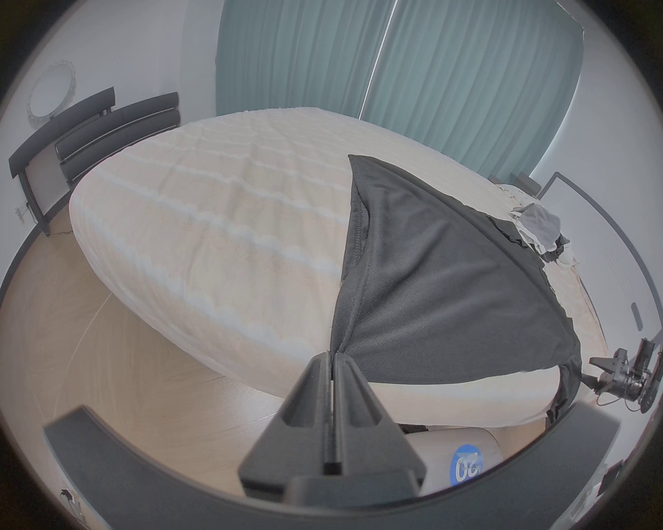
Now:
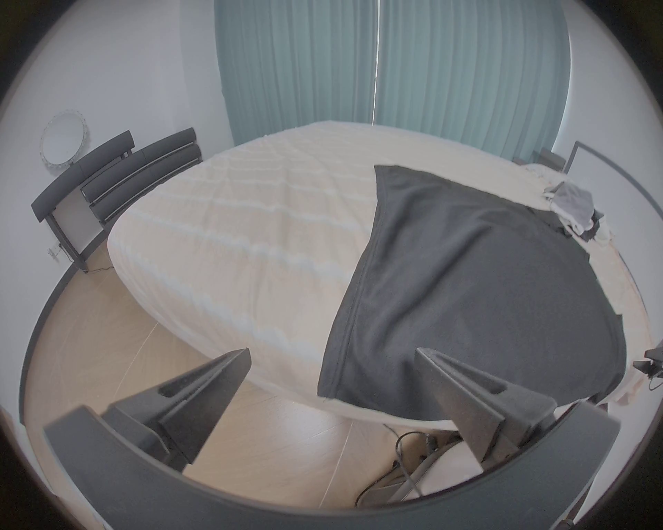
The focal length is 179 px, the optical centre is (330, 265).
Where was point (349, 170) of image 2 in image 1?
[317, 156]
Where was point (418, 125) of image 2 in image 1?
[403, 129]
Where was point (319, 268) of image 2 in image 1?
[258, 241]
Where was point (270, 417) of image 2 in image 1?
[216, 398]
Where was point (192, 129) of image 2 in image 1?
[176, 94]
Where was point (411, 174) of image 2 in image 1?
[378, 168]
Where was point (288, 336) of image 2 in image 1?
[214, 304]
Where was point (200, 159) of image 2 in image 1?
[177, 126]
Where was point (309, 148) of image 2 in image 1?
[285, 129]
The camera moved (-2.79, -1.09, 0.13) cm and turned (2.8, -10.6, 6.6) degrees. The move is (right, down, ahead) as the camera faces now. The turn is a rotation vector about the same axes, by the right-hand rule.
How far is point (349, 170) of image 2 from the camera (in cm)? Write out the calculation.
Same point in image 1: (317, 156)
Lens distortion: too large to triangulate
Depth: about 34.7 cm
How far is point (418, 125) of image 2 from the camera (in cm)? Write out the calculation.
Same point in image 1: (403, 129)
Lens distortion: too large to triangulate
Depth: about 117.2 cm
